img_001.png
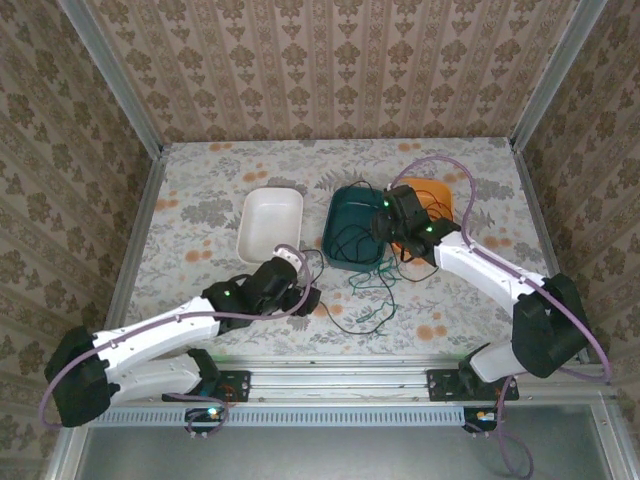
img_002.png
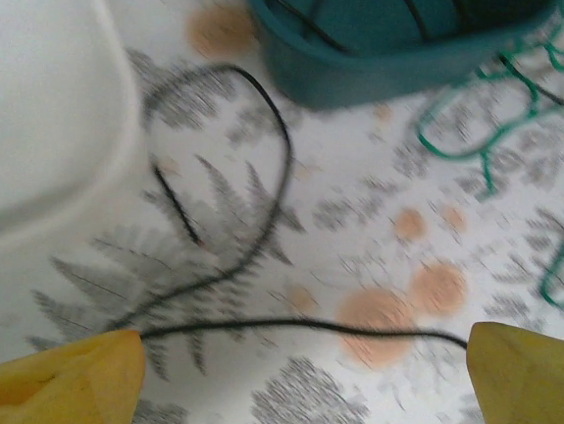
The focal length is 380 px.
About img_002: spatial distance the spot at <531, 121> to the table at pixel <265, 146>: 169 mm
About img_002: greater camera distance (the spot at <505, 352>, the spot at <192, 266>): The spot at <192, 266>
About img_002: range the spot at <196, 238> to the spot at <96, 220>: 52 mm
